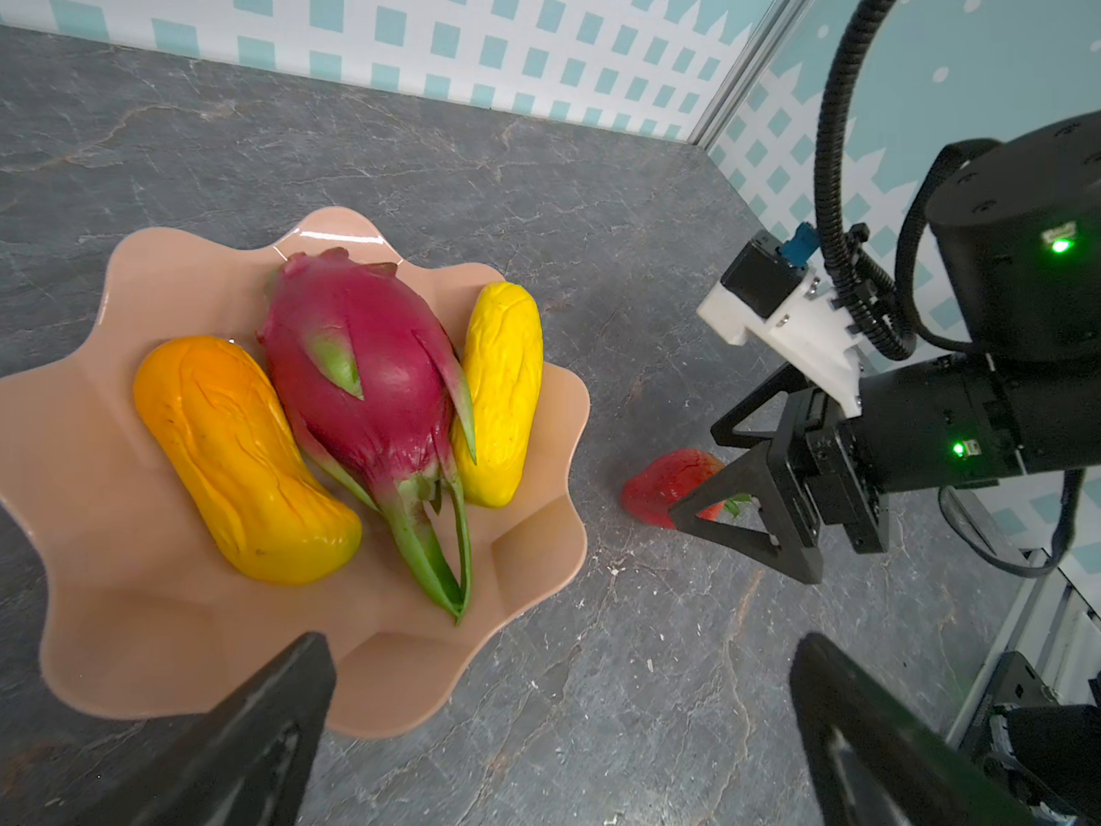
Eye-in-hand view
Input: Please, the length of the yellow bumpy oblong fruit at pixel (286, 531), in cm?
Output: I'd guess 11.7 cm.
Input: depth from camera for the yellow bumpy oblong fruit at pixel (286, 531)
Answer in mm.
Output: It's roughly 194 mm from the lens.
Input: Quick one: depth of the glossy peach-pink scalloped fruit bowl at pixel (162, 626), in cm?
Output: It's about 16.8 cm away.
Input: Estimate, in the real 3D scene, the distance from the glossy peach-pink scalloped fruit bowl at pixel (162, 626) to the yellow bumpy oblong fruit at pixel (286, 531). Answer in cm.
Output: Estimated: 4.7 cm.
